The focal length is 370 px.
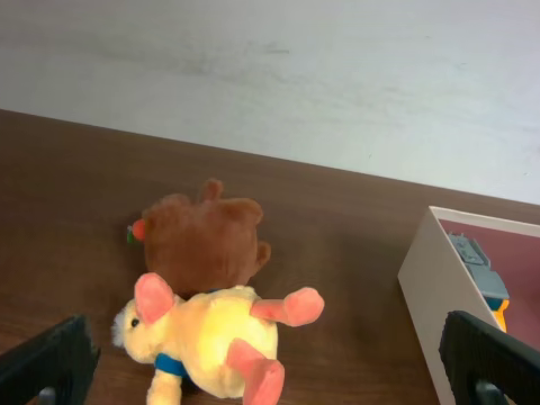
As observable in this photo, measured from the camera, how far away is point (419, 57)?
21.09 inches

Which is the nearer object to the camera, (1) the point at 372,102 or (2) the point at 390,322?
(2) the point at 390,322

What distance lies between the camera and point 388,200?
1.820 feet

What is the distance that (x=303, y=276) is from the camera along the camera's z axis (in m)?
0.378

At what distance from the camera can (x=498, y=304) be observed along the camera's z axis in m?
0.299

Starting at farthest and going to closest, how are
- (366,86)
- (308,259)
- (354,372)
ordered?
(366,86) → (308,259) → (354,372)

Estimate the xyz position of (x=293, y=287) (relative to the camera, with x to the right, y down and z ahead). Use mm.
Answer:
(23, 84, 360)

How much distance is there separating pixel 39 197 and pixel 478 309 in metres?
0.453

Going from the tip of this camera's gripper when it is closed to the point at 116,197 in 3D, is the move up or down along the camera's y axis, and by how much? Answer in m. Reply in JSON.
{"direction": "up", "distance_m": 0.040}

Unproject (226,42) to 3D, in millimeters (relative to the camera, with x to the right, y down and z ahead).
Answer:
(-65, -239, 545)

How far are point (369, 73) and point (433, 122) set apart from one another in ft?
0.435

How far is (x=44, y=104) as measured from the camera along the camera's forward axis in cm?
61.2

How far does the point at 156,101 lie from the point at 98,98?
0.098m

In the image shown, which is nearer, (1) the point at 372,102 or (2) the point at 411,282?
(2) the point at 411,282

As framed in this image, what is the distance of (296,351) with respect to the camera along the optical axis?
0.969 feet

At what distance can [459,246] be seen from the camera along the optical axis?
34.2 centimetres

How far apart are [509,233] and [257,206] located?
25.5 centimetres

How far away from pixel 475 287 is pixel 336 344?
119 millimetres

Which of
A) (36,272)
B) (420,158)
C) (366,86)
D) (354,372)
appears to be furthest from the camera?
(420,158)

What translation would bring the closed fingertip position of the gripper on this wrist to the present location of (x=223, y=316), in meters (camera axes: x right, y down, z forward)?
(-0.028, 0.037, 0.130)

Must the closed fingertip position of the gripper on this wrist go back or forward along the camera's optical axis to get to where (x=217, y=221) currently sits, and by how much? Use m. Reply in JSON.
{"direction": "forward", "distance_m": 0.202}

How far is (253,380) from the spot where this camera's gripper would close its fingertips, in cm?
11.6

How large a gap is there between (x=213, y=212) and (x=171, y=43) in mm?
365

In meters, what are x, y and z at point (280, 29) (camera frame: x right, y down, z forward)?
(0.016, -0.252, 0.531)

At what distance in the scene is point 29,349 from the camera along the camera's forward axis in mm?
73

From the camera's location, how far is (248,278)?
0.316 meters

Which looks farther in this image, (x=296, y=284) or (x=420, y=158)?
(x=420, y=158)
